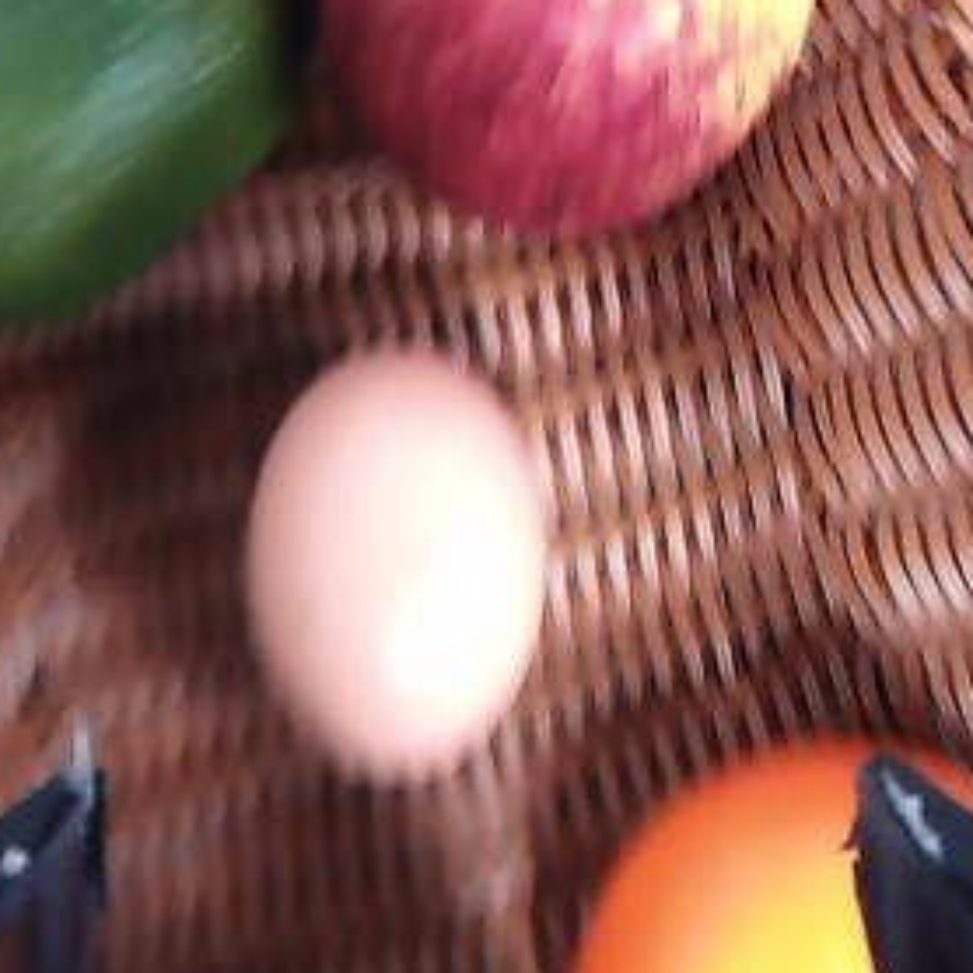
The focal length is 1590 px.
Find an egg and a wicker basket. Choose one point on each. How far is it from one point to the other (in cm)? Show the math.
Egg: pixel (393, 572), depth ≈ 21.9 cm
Wicker basket: pixel (852, 414), depth ≈ 25.4 cm
Gap in the image plane ≈ 7.4 cm
Depth gap = 25.4 - 21.9 = 3.5 cm
Total distance = √(gap in the image plane² + depth gap²) = √(7.4² + 3.5²) = 8.2 cm
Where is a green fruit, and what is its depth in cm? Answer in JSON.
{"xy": [68, 64], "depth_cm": 20.7}
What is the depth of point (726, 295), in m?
0.267
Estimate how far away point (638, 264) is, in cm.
26.6
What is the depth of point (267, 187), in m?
0.262
